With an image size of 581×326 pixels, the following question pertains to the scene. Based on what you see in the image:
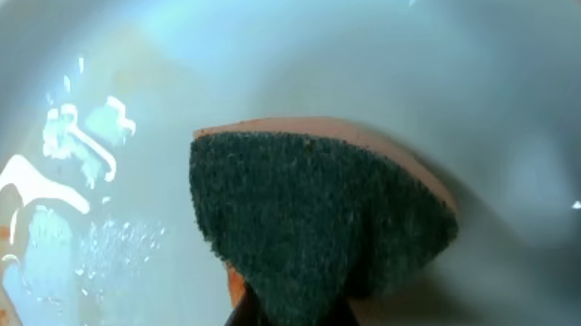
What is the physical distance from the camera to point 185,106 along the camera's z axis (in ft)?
0.411

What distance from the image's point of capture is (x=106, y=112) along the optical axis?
12.5 centimetres

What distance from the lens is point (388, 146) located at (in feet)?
0.399

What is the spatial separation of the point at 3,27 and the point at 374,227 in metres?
0.096

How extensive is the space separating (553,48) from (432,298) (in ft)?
0.230

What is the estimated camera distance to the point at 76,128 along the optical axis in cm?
12.4

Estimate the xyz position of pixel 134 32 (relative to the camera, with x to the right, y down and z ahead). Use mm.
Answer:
(-40, -34, 124)

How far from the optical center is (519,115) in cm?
12.4

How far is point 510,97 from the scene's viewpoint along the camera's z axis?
4.88 inches

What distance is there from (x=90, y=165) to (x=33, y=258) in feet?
0.090

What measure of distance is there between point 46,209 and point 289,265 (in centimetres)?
7.7

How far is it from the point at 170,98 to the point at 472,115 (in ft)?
0.259

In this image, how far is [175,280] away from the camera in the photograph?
12.5 cm

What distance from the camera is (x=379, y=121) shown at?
126 mm

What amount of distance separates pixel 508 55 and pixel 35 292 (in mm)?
135

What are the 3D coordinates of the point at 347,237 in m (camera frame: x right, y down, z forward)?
(0.009, 0.012, 0.080)

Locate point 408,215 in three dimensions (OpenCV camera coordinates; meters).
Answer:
(0.020, 0.009, 0.082)

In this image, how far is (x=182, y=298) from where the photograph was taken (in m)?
0.125
